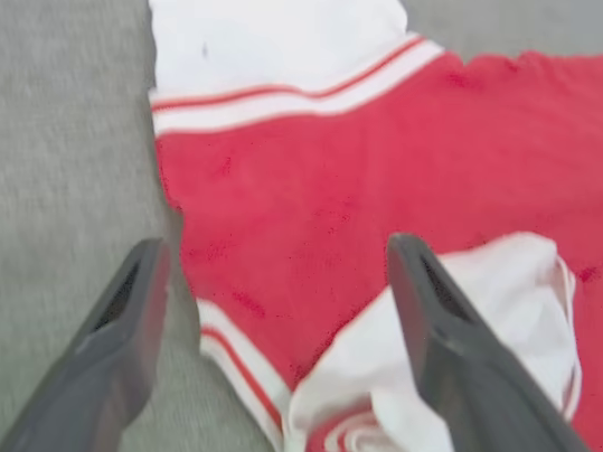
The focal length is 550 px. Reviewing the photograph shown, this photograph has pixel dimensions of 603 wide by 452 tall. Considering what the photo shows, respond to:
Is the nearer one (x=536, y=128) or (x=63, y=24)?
(x=63, y=24)

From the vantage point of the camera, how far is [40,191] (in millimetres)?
202

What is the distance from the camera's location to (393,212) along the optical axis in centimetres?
27.1

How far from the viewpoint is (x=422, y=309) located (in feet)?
0.288

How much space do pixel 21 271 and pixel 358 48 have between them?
8.62 inches

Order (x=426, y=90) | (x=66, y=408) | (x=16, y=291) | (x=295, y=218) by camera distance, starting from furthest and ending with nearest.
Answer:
1. (x=426, y=90)
2. (x=295, y=218)
3. (x=16, y=291)
4. (x=66, y=408)

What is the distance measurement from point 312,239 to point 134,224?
76mm

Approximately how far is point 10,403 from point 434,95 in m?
0.269

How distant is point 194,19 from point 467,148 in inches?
6.65

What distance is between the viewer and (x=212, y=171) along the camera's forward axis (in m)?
0.237

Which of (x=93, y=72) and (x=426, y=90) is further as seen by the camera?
(x=426, y=90)

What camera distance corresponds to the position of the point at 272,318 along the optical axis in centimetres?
21.8

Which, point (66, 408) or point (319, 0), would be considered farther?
point (319, 0)

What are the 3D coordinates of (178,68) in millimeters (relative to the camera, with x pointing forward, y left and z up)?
(255, 57, 74)

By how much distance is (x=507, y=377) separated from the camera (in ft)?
0.245

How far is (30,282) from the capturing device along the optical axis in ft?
0.612

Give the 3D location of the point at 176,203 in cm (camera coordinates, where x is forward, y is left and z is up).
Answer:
(22.2, 4.9, 1.0)

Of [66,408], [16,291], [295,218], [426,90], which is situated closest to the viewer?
[66,408]

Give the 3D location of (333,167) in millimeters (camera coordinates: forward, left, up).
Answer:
(267, -16, 29)

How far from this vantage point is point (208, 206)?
22.8 centimetres

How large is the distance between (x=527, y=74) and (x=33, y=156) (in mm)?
329

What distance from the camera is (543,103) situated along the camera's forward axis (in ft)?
1.245

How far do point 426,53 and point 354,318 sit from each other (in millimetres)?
189
